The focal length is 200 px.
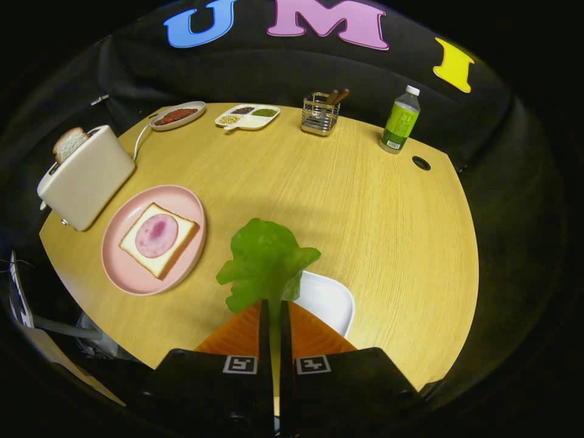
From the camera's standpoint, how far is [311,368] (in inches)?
2.28

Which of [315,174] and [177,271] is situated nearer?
[177,271]

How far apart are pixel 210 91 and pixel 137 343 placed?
2.896ft

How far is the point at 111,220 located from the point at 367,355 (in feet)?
1.33

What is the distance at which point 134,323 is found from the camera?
0.19 meters

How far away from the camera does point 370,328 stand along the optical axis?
0.694 feet

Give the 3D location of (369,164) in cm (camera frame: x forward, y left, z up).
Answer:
(39.2, -16.7, 13.4)

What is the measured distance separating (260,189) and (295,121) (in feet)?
0.98

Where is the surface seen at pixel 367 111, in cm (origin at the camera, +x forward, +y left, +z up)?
(52.9, -25.1, 40.6)

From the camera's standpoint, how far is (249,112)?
1.616 ft

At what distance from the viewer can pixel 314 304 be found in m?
0.23

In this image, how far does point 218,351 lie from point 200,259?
0.21 meters

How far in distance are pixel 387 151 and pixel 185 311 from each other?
0.55 meters

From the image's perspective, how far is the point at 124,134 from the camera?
0.51 metres

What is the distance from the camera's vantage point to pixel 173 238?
253 millimetres

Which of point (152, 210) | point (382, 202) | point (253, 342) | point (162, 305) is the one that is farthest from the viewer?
point (382, 202)

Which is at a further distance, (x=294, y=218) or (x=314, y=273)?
(x=294, y=218)

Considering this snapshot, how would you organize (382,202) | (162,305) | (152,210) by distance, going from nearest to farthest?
(162,305)
(152,210)
(382,202)

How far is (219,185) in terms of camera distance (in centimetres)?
34.4

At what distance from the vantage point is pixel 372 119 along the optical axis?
552 millimetres

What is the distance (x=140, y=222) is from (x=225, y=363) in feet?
1.02

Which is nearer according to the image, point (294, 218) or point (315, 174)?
point (294, 218)

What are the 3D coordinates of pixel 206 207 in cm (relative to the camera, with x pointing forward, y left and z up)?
(31.5, 14.4, 2.4)
